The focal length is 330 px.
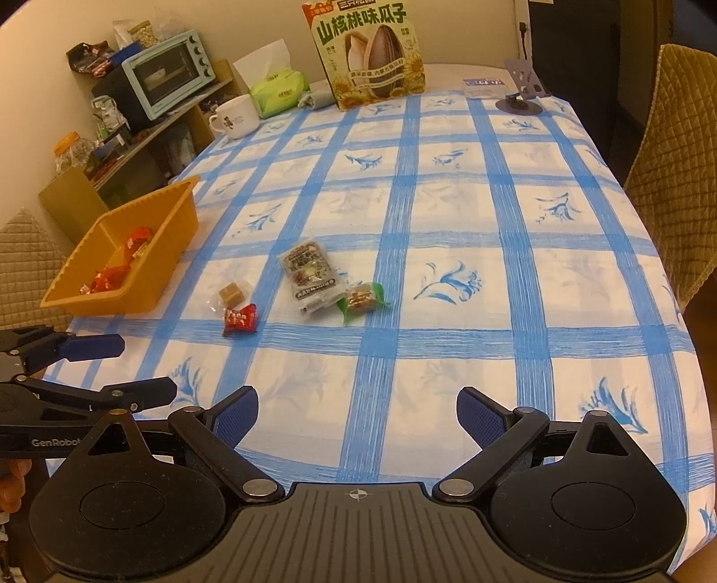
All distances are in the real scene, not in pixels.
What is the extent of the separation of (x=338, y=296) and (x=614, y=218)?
30.8 cm

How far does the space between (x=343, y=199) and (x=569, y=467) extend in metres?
0.38

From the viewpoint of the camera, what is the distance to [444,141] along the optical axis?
430mm

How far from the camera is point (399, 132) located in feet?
1.56

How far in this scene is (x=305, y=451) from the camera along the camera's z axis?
8.65 inches

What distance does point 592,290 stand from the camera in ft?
0.78

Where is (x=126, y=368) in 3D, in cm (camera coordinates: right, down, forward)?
(-26.2, 6.6, 31.0)

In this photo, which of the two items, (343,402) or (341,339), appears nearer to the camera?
(343,402)

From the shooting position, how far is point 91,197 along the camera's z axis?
729 mm

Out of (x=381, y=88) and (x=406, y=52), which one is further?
(x=381, y=88)

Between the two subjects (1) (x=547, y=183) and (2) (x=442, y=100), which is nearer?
(1) (x=547, y=183)

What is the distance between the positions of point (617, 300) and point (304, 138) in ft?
1.78

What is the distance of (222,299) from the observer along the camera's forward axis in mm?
315

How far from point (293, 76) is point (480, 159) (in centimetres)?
55.0

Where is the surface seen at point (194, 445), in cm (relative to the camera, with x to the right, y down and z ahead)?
(-3.9, 3.2, 6.8)

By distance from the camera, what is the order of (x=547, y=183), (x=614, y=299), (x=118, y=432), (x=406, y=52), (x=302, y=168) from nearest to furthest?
(x=118, y=432)
(x=614, y=299)
(x=547, y=183)
(x=302, y=168)
(x=406, y=52)

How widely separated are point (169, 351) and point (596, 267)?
426mm

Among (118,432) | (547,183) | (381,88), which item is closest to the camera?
(118,432)

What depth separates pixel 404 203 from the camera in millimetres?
358

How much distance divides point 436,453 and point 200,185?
1.889 feet

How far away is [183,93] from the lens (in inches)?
40.87

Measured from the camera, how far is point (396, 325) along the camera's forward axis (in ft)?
0.87

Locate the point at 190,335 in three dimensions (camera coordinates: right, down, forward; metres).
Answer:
(-0.171, 0.026, 0.313)
